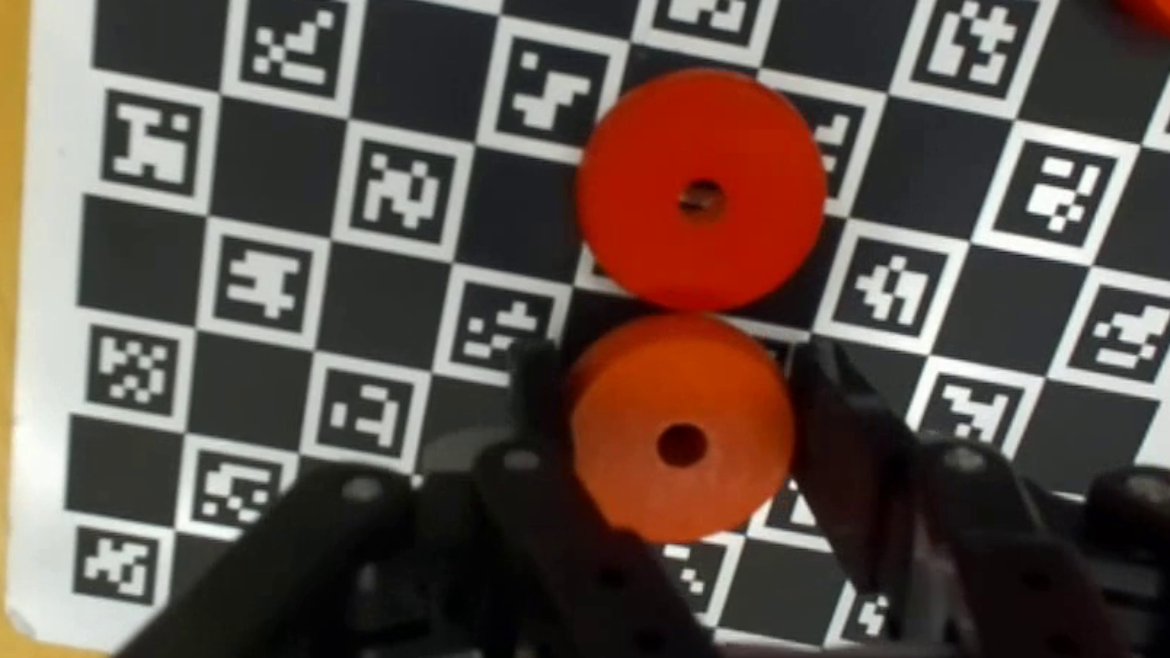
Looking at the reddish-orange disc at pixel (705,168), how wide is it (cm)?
Roughly 3.6 cm.

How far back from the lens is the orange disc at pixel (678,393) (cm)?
16.0 cm, roughly.

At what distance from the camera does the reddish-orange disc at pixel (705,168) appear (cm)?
Estimated at 15.4 cm.

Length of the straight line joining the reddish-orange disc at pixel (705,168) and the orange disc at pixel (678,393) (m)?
Estimated: 0.034 m.

